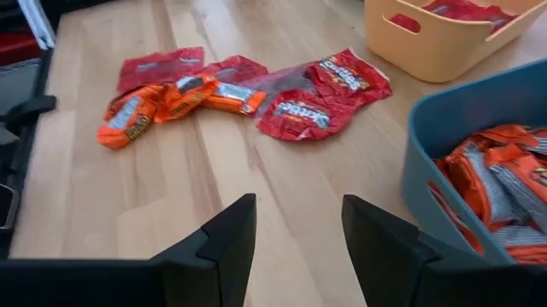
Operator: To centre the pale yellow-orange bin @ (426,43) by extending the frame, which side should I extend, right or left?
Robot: Right
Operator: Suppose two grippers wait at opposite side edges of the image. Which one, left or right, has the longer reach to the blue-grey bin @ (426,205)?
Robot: Left
